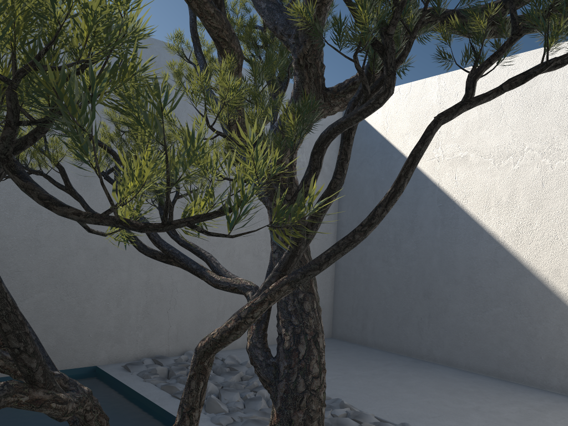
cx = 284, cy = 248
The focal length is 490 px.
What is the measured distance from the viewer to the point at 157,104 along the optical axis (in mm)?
311

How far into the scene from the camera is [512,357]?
4.09 meters

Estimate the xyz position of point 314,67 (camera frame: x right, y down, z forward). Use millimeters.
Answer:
(80, -468, 1271)

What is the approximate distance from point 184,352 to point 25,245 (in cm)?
165

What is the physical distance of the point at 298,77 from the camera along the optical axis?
1.29m

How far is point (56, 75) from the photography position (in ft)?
0.91

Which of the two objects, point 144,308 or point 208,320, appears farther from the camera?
point 208,320

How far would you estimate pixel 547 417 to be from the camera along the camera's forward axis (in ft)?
10.6

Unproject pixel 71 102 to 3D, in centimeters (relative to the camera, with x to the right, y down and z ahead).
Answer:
(-12, -8, 27)

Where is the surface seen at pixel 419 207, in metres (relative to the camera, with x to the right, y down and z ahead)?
(1.34, -0.40, 4.83)

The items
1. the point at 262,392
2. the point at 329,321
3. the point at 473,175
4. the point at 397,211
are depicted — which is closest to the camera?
the point at 262,392

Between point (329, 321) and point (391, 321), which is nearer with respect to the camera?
point (391, 321)

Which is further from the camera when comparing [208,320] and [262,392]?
[208,320]

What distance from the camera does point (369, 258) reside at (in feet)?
17.4

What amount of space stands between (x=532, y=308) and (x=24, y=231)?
13.1 ft

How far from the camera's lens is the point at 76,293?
151 inches

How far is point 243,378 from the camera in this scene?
12.4 ft

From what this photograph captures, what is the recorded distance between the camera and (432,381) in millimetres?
3992

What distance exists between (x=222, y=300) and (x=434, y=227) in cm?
215

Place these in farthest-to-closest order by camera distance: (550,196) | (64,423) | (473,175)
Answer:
(473,175) > (550,196) > (64,423)

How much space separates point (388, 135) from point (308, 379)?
13.9ft

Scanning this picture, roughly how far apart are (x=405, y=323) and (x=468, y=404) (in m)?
1.54

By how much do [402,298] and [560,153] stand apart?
6.31 ft
